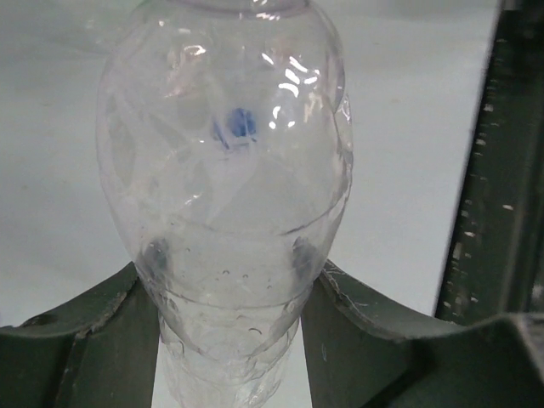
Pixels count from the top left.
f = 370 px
Checking: how far is the spot at pixel (497, 104) from my camera right now?
=> Approximately 34.4cm.
Is the spot at pixel (20, 151) in front of the spot at pixel (522, 233), as seen from the camera?
=> No.
How far away does the spot at pixel (514, 257) sit from the point where this was shot?
=> Approximately 31.7cm.
Could you estimate how far the spot at pixel (516, 45) is from the camera?
=> Approximately 35.0cm.
For the log: distance between the spot at pixel (514, 257) and the spot at pixel (20, 151)?
=> Approximately 52.8cm.
closer one? the spot at pixel (371, 158) / the spot at pixel (29, 31)
=> The spot at pixel (371, 158).
